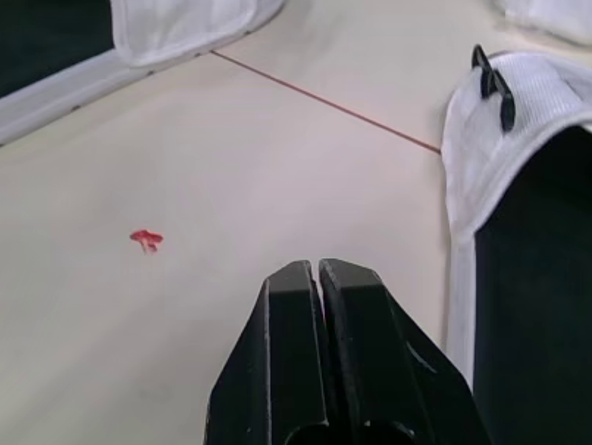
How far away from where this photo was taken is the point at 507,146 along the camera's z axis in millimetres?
219

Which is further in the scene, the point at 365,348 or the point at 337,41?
the point at 337,41

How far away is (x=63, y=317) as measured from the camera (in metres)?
0.19

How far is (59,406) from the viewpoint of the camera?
0.563 ft

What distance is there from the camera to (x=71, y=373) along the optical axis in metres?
0.18

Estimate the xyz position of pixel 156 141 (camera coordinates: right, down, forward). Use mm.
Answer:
(-65, -37, 265)

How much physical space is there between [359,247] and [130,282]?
91 mm

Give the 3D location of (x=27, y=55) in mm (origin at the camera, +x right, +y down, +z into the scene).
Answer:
(-130, -81, 273)

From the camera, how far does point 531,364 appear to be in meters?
0.18

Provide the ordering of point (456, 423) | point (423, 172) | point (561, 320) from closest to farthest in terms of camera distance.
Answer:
1. point (456, 423)
2. point (561, 320)
3. point (423, 172)

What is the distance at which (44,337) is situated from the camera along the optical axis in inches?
7.36

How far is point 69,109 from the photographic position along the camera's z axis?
274 mm

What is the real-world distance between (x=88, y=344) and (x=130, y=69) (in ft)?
0.54

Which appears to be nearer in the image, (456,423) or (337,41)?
(456,423)

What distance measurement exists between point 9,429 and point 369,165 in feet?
0.61

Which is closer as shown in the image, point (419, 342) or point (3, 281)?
point (419, 342)

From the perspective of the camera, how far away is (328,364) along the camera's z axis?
0.232ft

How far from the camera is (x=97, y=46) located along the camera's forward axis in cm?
28.7

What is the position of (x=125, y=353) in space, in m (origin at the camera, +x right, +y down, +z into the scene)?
(-0.057, 0.044, 0.187)

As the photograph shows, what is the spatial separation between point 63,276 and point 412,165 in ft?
0.54

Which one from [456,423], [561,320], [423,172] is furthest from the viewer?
[423,172]

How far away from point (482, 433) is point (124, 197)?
0.20 meters

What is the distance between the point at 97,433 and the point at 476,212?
0.16 metres
